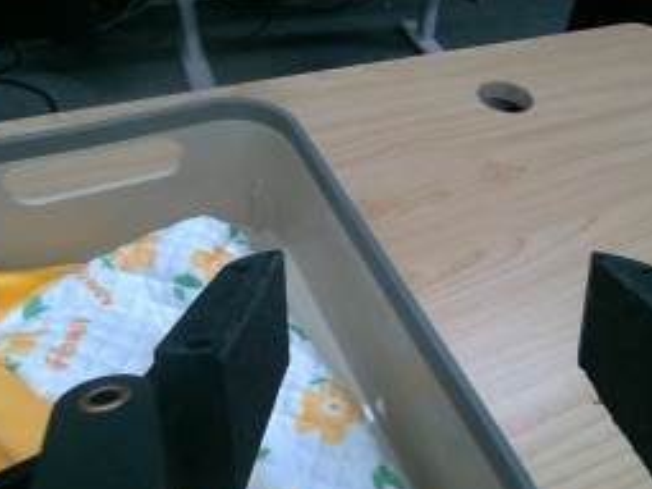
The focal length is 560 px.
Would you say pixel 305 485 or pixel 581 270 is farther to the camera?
pixel 581 270

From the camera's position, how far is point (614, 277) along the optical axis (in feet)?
0.280

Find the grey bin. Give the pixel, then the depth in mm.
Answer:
(443, 390), 193 mm

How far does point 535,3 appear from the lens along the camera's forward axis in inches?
85.25

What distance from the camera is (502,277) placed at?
0.334 m

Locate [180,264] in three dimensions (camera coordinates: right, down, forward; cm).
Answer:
(-6.9, 1.0, 27.4)

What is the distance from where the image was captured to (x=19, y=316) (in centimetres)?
25.7

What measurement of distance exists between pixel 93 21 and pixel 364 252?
1.359 m

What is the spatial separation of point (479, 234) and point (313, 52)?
61.35 inches

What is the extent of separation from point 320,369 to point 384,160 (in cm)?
20.4

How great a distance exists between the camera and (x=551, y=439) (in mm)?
263

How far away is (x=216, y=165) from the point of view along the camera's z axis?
31.7 centimetres

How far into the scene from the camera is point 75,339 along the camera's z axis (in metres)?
0.239

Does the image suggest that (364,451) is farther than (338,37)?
No

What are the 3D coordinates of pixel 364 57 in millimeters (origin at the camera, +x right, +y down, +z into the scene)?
(126, -597, 1793)

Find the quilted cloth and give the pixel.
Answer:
(313, 426)

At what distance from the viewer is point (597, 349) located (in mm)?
92

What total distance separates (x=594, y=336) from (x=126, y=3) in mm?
1996

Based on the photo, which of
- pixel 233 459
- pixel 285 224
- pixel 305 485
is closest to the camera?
pixel 233 459
